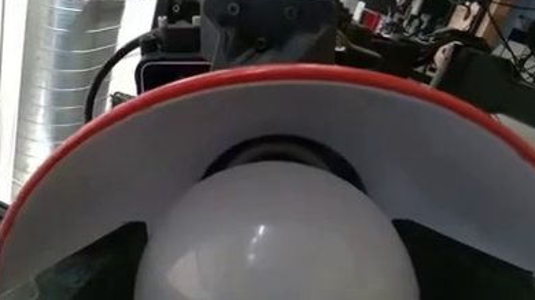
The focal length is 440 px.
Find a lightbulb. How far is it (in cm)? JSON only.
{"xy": [277, 291], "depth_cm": 7.0}
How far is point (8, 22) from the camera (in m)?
2.212
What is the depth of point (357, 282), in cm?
7.1
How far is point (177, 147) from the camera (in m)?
0.099
